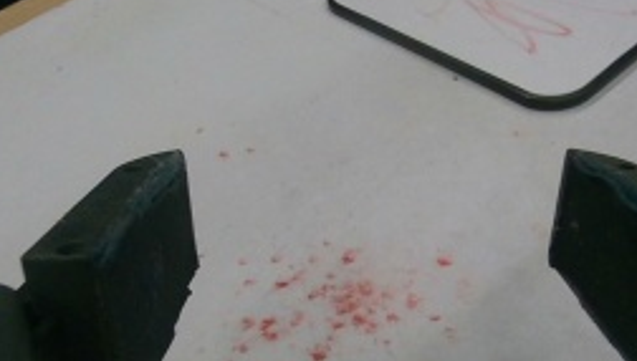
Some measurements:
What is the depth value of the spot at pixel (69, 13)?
Around 37.9 cm.
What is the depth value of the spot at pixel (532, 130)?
Around 21.0 cm.
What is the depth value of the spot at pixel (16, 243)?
Around 23.3 cm.
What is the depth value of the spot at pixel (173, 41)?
Around 32.1 cm.
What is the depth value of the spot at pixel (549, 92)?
Around 21.6 cm.
